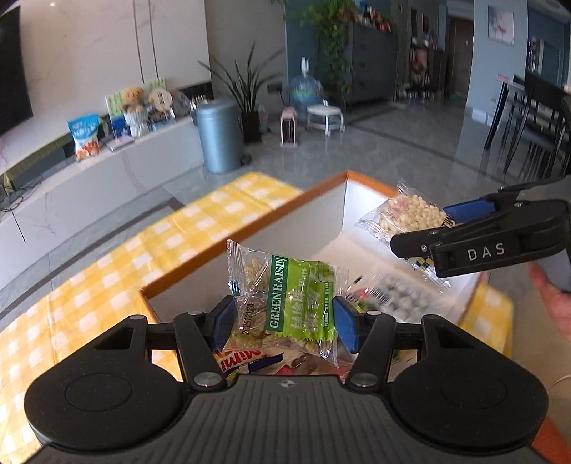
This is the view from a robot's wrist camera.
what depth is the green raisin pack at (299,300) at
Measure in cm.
Its depth is about 13.4 centimetres.
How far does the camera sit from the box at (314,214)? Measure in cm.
It's roughly 32.4 centimetres from the lens.
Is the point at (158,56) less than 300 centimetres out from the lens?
yes
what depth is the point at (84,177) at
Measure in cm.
I'd estimate 101.0 centimetres.
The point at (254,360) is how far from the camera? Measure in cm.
22.3 centimetres or so.
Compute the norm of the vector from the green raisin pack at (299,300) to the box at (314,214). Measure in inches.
About 7.9 inches, straight-line.
